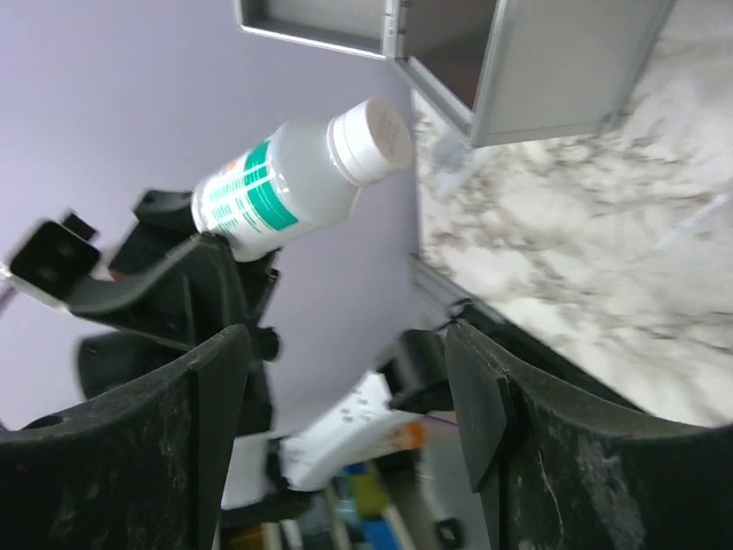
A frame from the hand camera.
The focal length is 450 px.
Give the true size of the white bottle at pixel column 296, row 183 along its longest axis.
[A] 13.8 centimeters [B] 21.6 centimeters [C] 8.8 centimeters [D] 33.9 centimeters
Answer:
[C] 8.8 centimeters
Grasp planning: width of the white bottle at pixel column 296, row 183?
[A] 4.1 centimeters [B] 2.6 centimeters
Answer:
[A] 4.1 centimeters
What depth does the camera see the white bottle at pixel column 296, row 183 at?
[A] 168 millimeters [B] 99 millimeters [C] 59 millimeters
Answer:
[A] 168 millimeters
